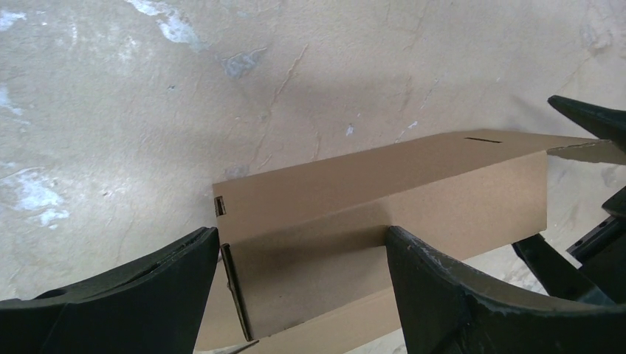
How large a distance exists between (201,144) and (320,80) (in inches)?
3.41

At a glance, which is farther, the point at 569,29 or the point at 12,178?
the point at 569,29

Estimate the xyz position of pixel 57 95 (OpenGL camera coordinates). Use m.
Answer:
(-0.136, 0.044, -0.164)

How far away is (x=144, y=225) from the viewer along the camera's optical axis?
0.200 m

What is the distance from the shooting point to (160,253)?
10.4 cm

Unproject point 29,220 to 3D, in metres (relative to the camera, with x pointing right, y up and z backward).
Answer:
(-0.163, -0.023, -0.177)

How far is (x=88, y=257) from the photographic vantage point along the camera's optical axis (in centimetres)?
19.4

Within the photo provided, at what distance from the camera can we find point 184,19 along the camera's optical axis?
17.2 centimetres

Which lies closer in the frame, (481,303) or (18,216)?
(481,303)

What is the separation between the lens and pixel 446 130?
26.0cm

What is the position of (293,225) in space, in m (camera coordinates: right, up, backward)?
(-0.010, -0.018, -0.129)

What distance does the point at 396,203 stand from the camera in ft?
0.471

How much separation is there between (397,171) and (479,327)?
0.377 ft

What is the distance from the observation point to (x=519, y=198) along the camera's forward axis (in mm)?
170

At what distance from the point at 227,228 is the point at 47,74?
12.7cm

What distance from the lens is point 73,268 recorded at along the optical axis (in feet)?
0.635

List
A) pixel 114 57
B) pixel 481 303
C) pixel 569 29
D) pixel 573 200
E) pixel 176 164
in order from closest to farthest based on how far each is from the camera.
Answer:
pixel 481 303
pixel 114 57
pixel 176 164
pixel 569 29
pixel 573 200

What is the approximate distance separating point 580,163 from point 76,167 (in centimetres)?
44.8

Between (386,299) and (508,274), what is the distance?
0.163 metres

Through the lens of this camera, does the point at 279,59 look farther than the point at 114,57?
Yes

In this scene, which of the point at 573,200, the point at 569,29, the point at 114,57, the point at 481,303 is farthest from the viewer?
the point at 573,200

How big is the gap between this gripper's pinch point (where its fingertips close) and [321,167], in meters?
0.068

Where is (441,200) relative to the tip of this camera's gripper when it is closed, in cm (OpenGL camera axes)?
(6.7, 1.5, -0.4)

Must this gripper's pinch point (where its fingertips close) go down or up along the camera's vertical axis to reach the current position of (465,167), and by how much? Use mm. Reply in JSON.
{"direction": "up", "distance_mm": 31}

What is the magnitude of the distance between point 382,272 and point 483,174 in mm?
71

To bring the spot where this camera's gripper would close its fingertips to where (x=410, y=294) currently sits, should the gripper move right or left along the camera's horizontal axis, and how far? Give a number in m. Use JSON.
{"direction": "right", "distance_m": 0.040}

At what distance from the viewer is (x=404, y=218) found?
147 millimetres
